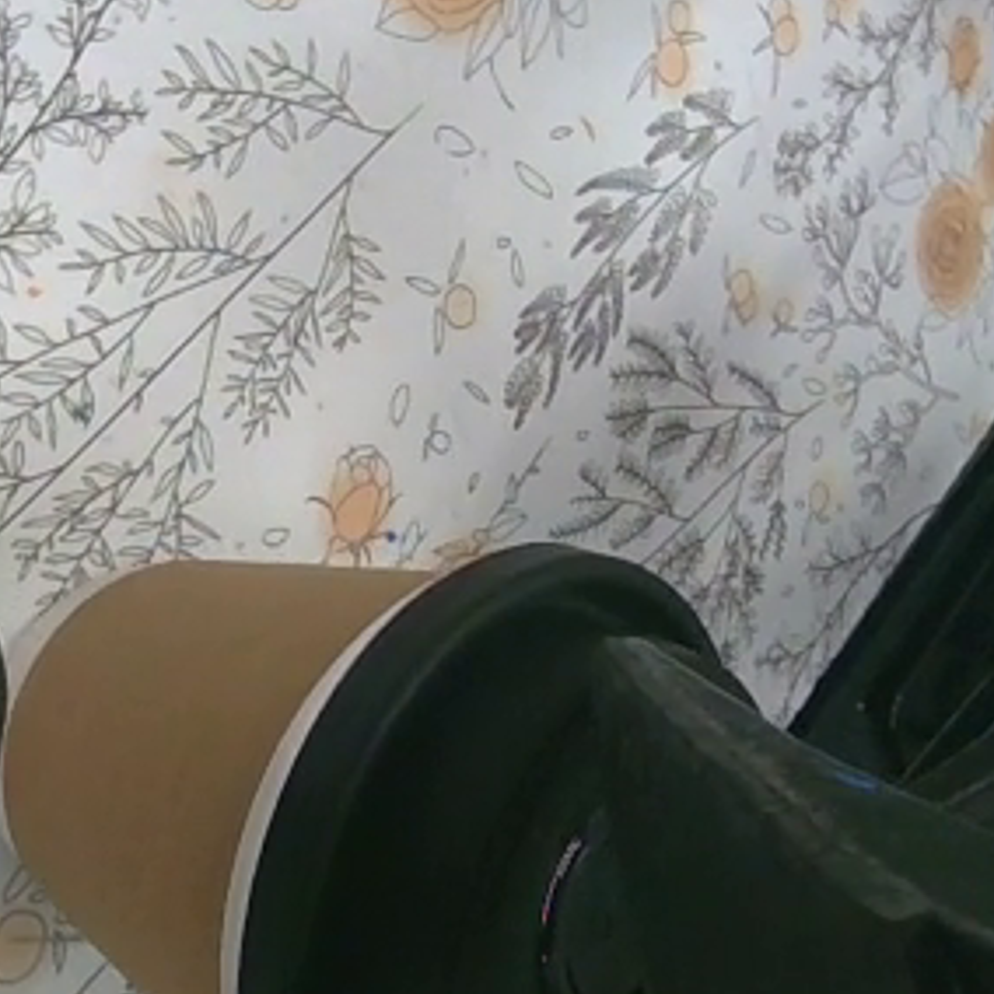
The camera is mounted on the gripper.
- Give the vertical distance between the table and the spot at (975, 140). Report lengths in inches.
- Approx. 0.0 inches
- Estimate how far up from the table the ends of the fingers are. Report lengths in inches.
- Approx. 3.6 inches
